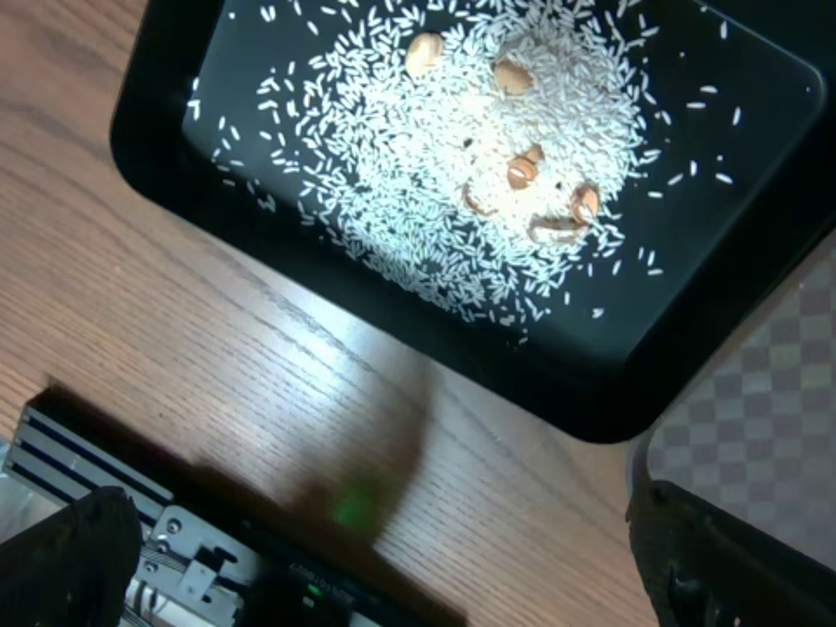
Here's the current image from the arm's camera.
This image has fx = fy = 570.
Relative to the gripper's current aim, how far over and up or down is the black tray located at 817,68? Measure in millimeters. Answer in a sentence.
You'd go 174 millimetres to the right and 62 millimetres up.
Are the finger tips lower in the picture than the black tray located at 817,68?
Yes.
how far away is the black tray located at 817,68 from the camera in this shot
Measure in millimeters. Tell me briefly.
About 221 millimetres.
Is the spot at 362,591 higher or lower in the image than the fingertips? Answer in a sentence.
The spot at 362,591 is lower in the image.
